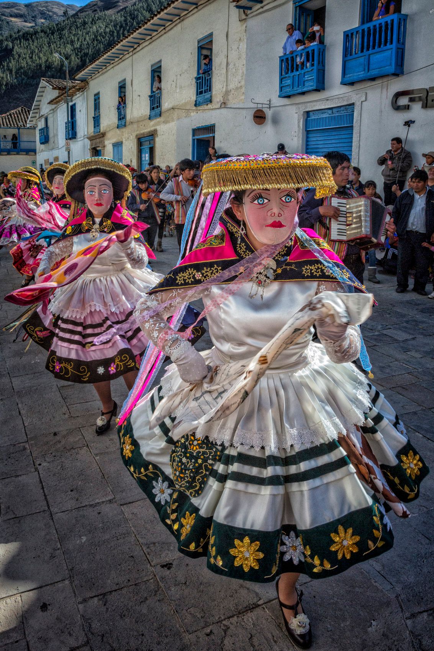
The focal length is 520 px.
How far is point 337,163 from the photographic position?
4.87m

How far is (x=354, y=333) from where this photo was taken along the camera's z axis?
2166mm

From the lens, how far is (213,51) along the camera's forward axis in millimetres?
17359

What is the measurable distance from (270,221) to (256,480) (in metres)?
1.07

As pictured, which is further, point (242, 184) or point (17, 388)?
point (17, 388)

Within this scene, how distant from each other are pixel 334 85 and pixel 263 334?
12724mm

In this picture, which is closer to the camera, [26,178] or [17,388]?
[17,388]

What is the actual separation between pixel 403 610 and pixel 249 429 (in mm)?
1216

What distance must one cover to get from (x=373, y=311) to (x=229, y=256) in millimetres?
5972

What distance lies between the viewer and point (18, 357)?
6.05 m

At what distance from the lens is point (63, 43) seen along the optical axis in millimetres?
62312

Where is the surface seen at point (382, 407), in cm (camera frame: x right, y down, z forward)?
(77, 38, 244)

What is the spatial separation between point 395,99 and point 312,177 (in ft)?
34.7

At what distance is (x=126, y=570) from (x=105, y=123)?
92.6 ft

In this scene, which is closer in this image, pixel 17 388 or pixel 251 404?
pixel 251 404

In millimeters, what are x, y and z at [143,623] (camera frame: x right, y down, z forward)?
(-329, 1339, 2350)

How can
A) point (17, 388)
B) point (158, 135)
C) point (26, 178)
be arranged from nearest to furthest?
point (17, 388) < point (26, 178) < point (158, 135)

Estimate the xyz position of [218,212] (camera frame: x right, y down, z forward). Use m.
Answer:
(0.01, -0.62, 2.86)

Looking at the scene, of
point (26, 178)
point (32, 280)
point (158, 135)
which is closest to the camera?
point (26, 178)

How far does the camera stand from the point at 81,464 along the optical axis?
3682 millimetres

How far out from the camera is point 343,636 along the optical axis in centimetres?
229

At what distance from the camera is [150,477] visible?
2326 millimetres

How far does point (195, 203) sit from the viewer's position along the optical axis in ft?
9.74
